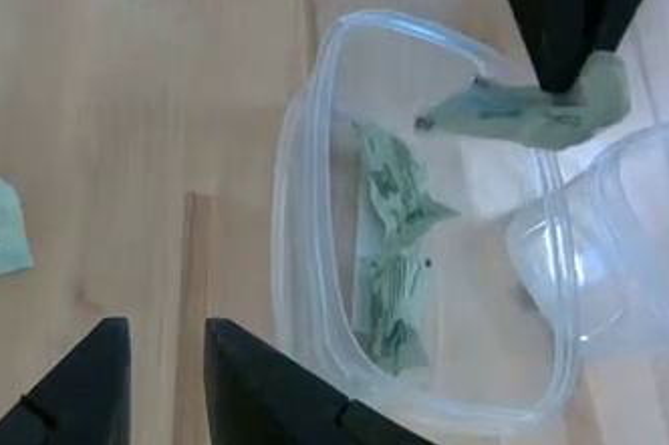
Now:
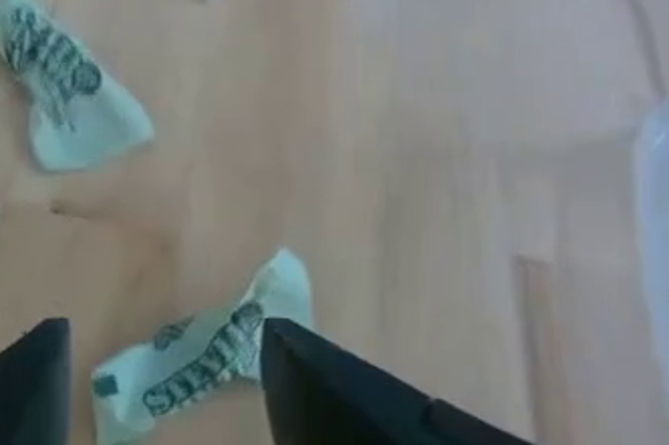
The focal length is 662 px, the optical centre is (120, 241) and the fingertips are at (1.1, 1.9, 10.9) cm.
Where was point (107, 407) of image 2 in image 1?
out of view
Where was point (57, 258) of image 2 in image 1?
out of view
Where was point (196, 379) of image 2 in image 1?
out of view
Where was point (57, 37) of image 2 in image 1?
out of view
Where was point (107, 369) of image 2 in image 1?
out of view
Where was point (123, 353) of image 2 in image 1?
out of view
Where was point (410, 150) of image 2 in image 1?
[118, 110]
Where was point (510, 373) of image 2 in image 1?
[171, 278]
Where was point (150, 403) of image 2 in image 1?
out of view
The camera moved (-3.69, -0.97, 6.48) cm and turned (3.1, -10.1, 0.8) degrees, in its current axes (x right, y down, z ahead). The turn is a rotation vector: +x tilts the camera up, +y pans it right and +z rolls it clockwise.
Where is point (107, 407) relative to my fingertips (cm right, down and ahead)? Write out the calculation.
In image 1: out of view, so can't triangulate
Depth by eye: about 13.1 cm
Right of the camera = (x - centre x) * depth / focal length = (107 - 120) * 13.1 / 662 = -0.3 cm
Down from the camera = (y - centre y) * depth / focal length = (407 - 241) * 13.1 / 662 = 3.3 cm
Offset = (right, down, depth) - fingertips = (-0.3, 3.3, 13.1) - (1.1, 1.9, 10.9) = (-1.4, 1.4, 2.2) cm
Would the fingertips close on that exact spot? no
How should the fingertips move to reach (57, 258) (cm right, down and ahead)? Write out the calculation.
In image 1: out of view, so can't triangulate
Depth by eye: about 15.4 cm
Right of the camera = (x - centre x) * depth / focal length = (57 - 120) * 15.4 / 662 = -1.5 cm
Down from the camera = (y - centre y) * depth / focal length = (258 - 241) * 15.4 / 662 = 0.4 cm
Offset = (right, down, depth) - fingertips = (-1.5, 0.4, 15.4) - (1.1, 1.9, 10.9) = (-2.6, -1.5, 4.5) cm
Would the fingertips close on that exact spot? no
